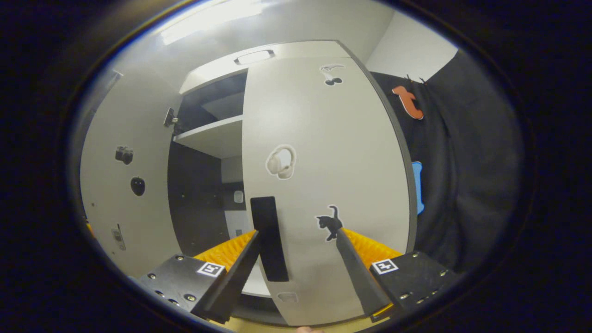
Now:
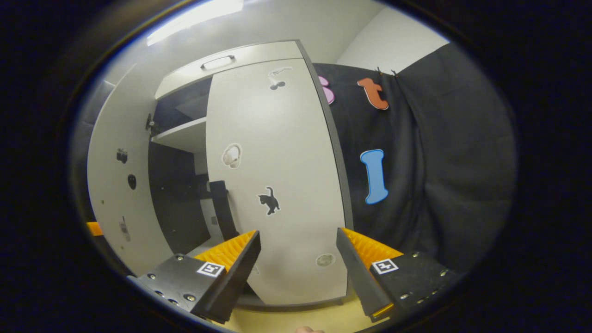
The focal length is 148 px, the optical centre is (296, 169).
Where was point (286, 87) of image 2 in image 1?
[342, 84]
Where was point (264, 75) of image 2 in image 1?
[313, 70]
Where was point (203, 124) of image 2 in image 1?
[239, 123]
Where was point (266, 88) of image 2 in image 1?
[319, 83]
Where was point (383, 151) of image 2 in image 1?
[421, 163]
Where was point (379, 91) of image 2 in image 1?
[413, 100]
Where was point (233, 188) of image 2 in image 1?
[283, 205]
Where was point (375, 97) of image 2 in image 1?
[410, 106]
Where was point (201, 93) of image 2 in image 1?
[233, 90]
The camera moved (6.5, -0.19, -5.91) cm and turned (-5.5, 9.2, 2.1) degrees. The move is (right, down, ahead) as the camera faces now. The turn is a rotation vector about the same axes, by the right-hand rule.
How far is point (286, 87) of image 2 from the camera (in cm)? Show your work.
Match in image 1: (342, 84)
Lens distortion: too large to triangulate
Depth ≈ 28.0 cm
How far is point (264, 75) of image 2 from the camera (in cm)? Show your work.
Match in image 1: (313, 70)
Lens distortion: too large to triangulate
Depth ≈ 27.6 cm
